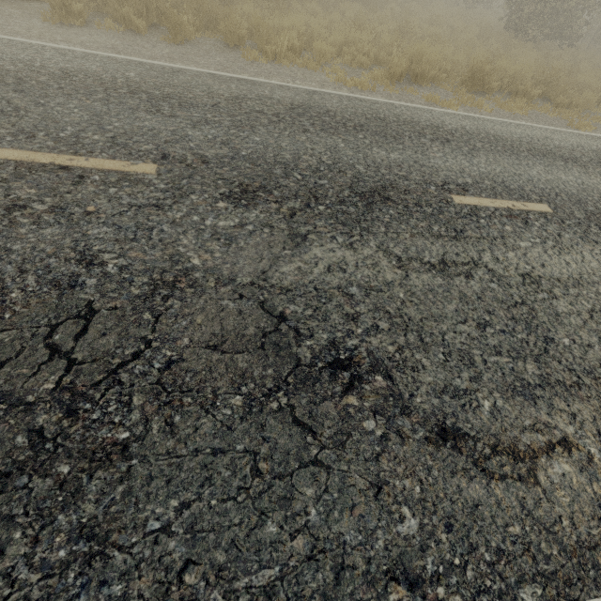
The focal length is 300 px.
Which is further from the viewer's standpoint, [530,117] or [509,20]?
[509,20]

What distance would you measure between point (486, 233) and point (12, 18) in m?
9.29

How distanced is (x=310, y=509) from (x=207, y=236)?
2.16m

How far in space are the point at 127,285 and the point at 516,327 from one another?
3.21 m

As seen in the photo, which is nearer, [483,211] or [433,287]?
[433,287]

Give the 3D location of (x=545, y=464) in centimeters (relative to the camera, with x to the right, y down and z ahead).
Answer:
(161, 108, 198)

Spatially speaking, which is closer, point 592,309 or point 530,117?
point 592,309

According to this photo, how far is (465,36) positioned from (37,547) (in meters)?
18.2

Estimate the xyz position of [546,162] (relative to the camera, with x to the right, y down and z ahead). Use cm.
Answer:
(424, -238, 519)

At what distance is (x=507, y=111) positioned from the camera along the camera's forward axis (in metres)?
7.77

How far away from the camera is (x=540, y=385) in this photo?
7.65 feet

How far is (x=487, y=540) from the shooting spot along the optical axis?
1678 millimetres

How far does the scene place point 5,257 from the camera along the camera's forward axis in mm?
2154

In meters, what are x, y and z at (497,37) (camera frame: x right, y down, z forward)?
(8.79, -11.77, 13.43)

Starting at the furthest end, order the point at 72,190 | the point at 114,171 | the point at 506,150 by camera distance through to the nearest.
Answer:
the point at 506,150 > the point at 114,171 > the point at 72,190

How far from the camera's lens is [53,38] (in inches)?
217

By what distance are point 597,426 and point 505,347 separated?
776 millimetres

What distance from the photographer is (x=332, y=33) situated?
8969 millimetres

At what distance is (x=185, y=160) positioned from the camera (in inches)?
130

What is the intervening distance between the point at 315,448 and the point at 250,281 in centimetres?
131

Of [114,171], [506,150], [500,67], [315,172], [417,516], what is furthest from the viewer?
[500,67]

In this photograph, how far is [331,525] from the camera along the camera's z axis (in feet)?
5.21

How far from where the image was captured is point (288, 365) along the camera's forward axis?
2057 mm
